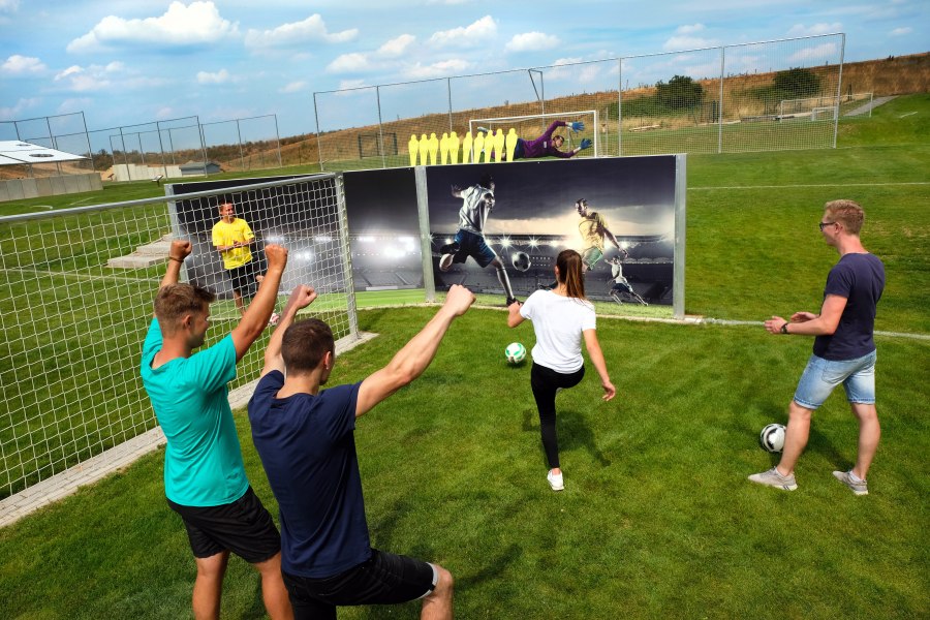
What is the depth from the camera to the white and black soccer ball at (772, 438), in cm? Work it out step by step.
Opposite edges: (772, 423), (772, 453)
Physical size across the line of sight: about 30.2 cm
Size in the image = 453 - 423 = 30 px
Focal length: about 630 px
Depth = focal length * physical size / size in the image = 630 * 30.2 / 30 = 634.2 cm
